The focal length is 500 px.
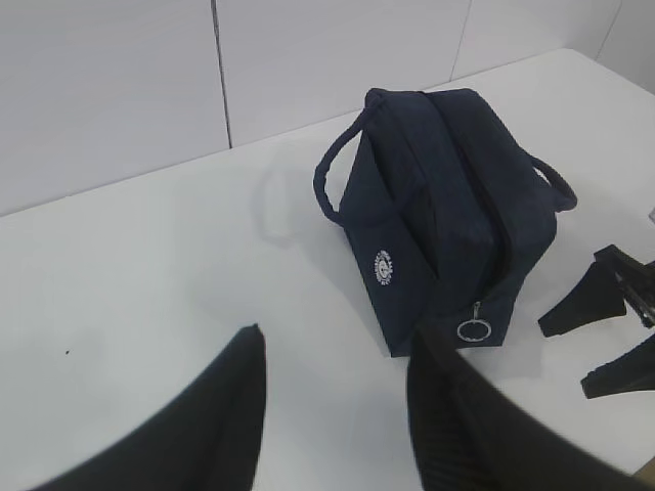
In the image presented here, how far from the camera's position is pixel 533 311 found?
0.546m

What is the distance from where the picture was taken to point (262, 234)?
1.967 feet

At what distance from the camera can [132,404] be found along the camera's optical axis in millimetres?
452

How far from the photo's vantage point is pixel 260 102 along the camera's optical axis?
2.235 feet

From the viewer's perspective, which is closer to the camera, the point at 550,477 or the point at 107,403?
the point at 550,477

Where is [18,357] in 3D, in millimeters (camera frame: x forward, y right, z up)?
(476, -289, -121)

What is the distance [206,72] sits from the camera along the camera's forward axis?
0.606 m

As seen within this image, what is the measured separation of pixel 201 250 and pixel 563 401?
40.5cm

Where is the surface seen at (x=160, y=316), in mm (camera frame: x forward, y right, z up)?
(515, -171, -89)

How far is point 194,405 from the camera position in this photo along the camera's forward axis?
0.083m

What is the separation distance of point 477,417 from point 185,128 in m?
0.622

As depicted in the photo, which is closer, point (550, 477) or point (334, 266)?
point (550, 477)

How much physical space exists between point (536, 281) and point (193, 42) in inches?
18.63

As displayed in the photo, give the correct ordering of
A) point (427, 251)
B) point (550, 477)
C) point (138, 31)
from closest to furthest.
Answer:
1. point (550, 477)
2. point (427, 251)
3. point (138, 31)

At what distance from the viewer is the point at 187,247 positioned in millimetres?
581

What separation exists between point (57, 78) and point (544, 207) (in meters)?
0.484

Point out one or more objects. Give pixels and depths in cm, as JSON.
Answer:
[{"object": "small round white logo", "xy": [384, 268], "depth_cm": 48.7}]

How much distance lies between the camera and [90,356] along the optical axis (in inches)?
18.94
